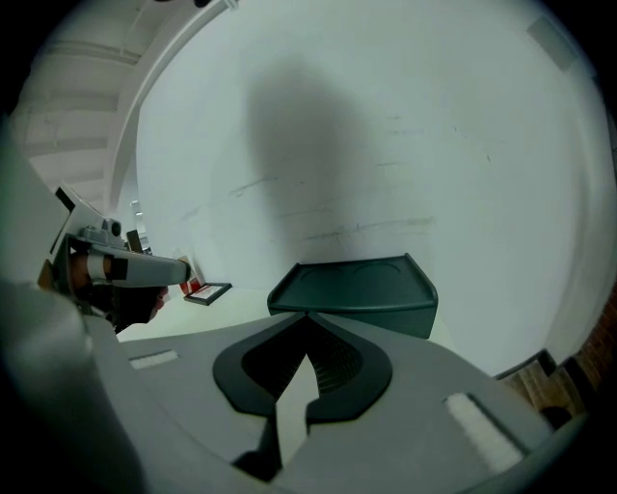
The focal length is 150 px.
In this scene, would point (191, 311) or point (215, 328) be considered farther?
point (191, 311)

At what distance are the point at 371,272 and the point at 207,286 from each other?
0.547 m

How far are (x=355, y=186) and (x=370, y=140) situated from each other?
3.69 inches

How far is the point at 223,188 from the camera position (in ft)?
1.160

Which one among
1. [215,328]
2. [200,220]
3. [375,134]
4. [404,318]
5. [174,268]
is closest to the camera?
[174,268]

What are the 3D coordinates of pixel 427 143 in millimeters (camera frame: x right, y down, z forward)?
(217, -184, 192)

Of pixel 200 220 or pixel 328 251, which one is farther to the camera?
pixel 200 220

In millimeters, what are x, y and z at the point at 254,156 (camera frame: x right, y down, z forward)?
(-131, -204, 302)

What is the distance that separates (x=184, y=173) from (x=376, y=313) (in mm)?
661

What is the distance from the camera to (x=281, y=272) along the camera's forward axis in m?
0.368

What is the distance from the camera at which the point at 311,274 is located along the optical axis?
28.8cm

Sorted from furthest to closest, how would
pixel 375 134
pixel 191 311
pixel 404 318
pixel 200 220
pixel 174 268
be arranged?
pixel 200 220 > pixel 191 311 > pixel 375 134 > pixel 404 318 > pixel 174 268

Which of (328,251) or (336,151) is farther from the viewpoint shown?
(328,251)

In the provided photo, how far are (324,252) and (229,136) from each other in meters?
0.385

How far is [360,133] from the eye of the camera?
0.227 meters

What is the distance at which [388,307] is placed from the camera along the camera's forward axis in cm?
16.1

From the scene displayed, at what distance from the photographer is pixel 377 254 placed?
28.0 cm

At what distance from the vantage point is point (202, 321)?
0.950 feet

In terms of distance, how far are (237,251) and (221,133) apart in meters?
0.339

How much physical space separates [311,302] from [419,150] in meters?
0.326

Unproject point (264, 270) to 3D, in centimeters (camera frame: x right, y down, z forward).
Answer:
(-12.3, 7.5, 38.4)

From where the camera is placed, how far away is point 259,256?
376 millimetres

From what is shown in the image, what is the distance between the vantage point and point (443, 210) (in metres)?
0.215
